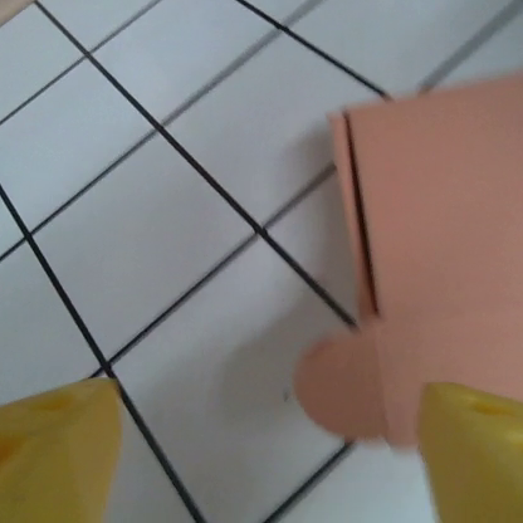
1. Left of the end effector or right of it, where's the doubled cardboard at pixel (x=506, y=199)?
right
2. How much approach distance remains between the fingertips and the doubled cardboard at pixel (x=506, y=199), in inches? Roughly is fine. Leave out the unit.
3
